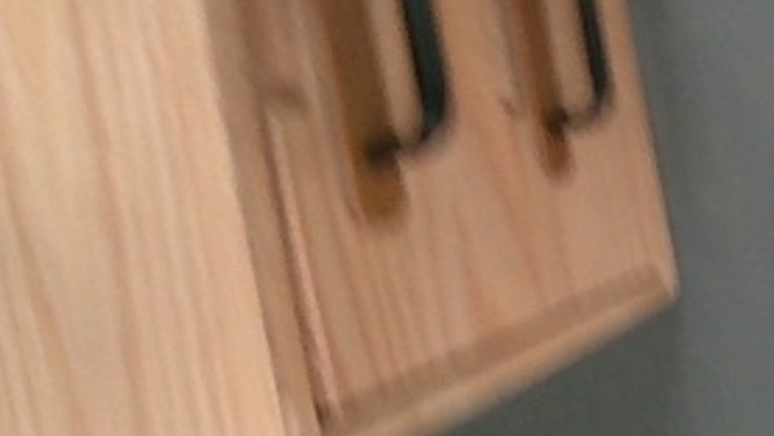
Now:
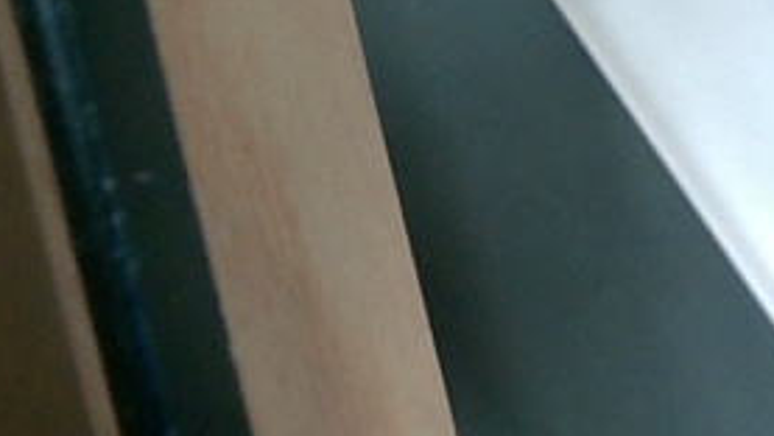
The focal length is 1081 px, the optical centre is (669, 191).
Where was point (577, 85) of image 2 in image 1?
out of view
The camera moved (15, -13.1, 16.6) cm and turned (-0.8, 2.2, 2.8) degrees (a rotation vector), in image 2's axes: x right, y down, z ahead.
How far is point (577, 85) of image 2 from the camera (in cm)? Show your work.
Same point in image 1: out of view, so can't triangulate
Depth by eye ≈ 38.3 cm
